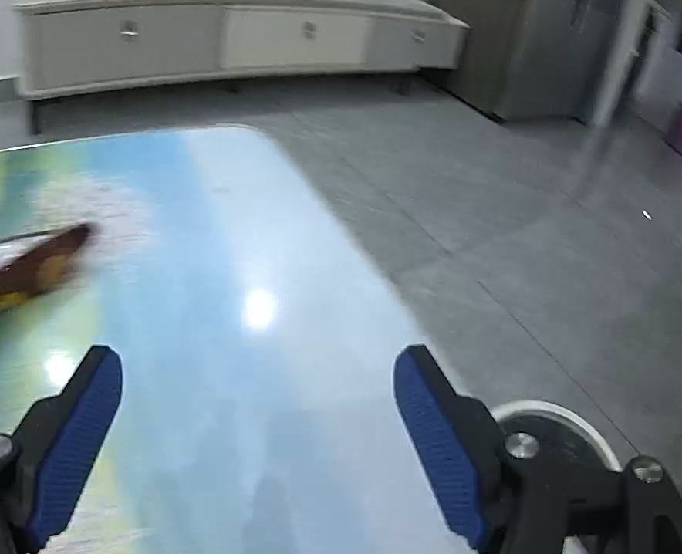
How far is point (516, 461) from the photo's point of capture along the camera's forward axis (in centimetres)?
7.6

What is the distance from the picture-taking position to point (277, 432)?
9.10 inches

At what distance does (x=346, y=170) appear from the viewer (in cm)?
137.0

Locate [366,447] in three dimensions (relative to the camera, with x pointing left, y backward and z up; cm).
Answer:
(-1.6, -23.7, -8.9)

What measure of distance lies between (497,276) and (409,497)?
39.78 inches

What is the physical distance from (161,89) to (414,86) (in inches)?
46.98

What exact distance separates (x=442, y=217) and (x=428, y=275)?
27.3 centimetres

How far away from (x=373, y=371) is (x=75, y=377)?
20.5 cm

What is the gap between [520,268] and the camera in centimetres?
120.4

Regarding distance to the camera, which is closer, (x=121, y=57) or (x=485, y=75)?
(x=121, y=57)

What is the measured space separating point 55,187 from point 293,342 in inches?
8.92

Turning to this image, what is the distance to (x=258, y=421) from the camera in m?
0.23

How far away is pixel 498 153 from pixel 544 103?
680mm

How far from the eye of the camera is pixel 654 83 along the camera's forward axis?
2.99 meters

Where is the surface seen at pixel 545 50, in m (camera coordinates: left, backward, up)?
(-0.986, -1.864, 0.993)

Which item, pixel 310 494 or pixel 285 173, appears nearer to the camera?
pixel 310 494

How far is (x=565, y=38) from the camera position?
1908 mm

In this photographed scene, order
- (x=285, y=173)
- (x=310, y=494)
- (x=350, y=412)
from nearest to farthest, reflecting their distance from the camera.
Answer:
(x=310, y=494)
(x=350, y=412)
(x=285, y=173)

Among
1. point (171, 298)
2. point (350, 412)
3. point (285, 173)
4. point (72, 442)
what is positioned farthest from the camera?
point (285, 173)

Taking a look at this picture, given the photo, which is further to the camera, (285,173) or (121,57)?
(121,57)

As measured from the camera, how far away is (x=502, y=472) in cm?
7.6

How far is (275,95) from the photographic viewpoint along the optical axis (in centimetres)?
167.0

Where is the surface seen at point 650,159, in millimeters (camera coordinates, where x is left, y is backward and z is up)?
(-1990, -2455, 653)
